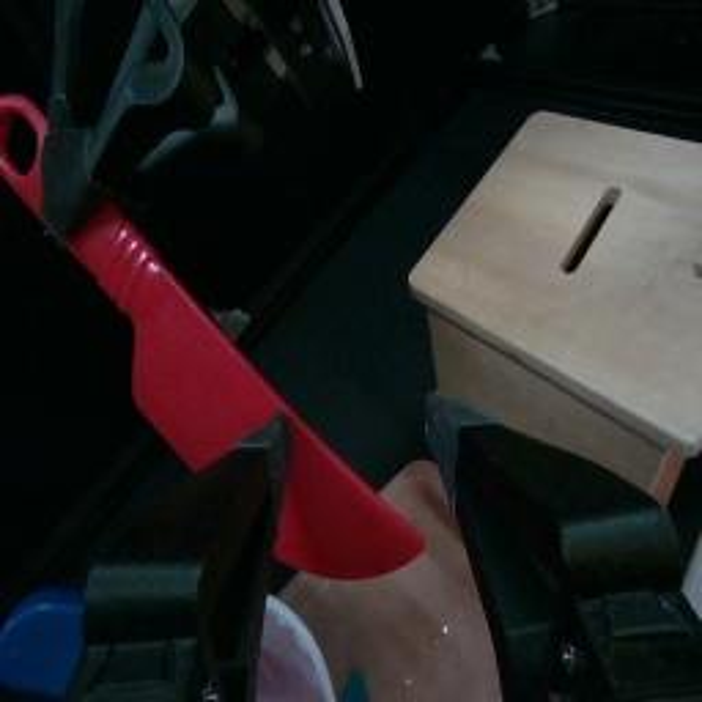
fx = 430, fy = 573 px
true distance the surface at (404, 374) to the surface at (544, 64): 37.8 cm.
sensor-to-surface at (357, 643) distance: 26.6 cm.
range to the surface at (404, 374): 36.0 cm.
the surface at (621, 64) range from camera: 48.3 cm.
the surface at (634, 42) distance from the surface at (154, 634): 63.7 cm.
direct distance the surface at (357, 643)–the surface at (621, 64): 53.3 cm.
